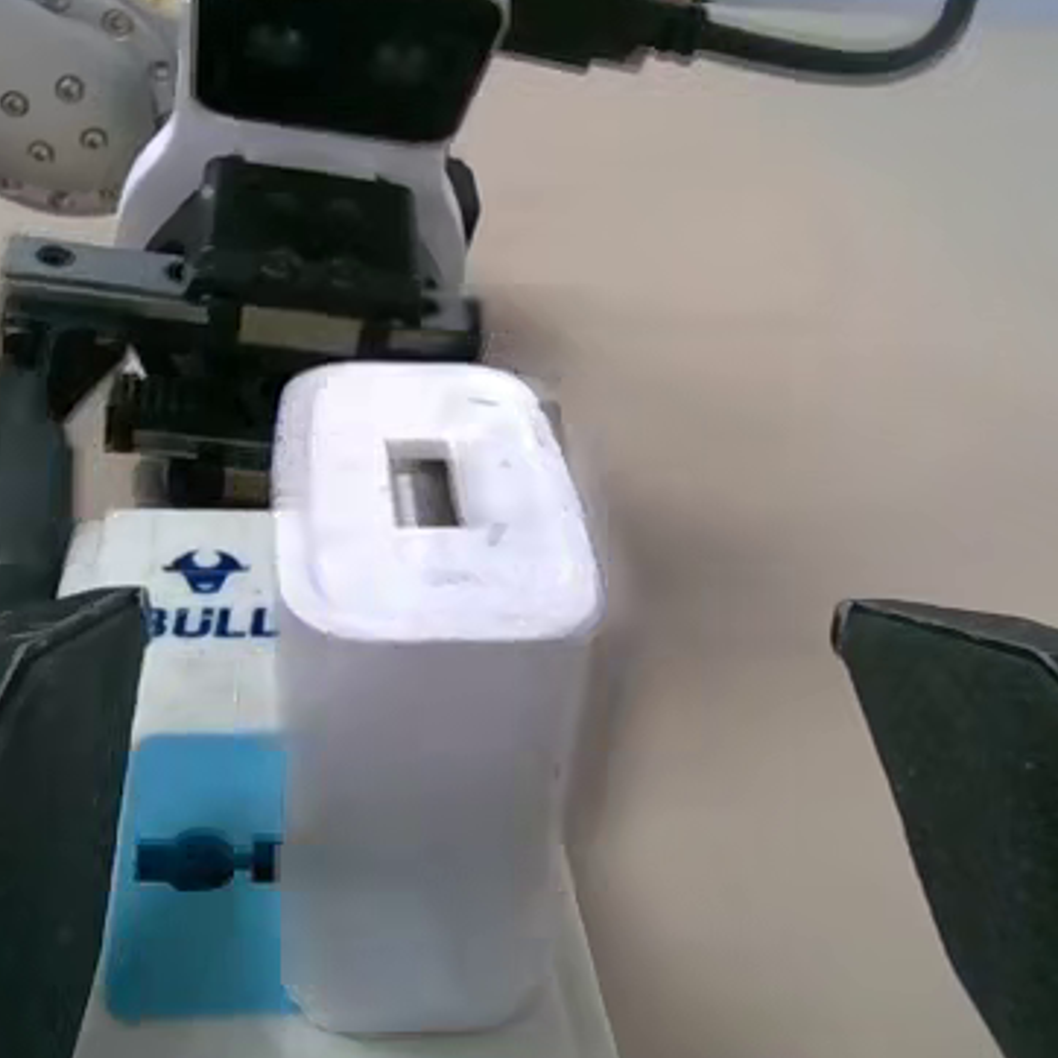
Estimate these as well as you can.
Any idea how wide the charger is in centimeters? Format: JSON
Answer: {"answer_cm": 2.5}
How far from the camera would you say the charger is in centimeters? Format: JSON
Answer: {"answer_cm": 9.4}
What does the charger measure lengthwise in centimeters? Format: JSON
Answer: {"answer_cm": 6.6}
